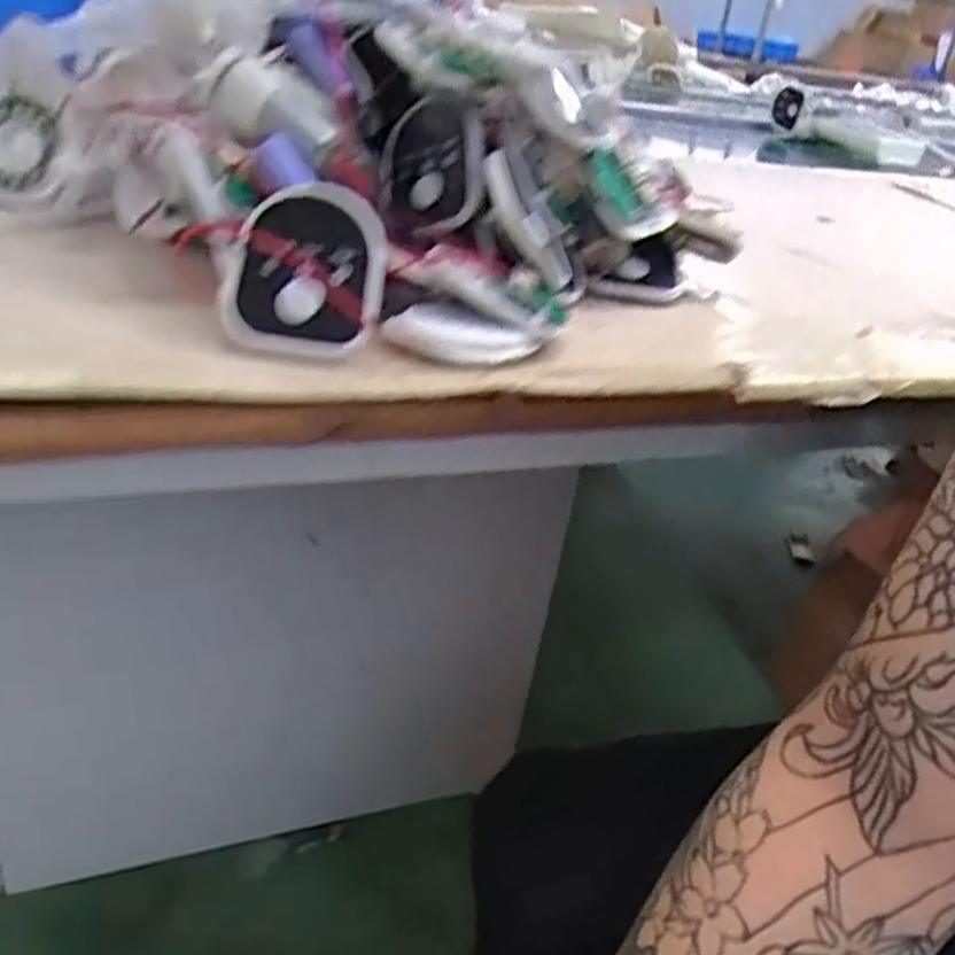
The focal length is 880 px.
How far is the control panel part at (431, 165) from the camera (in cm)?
36.2
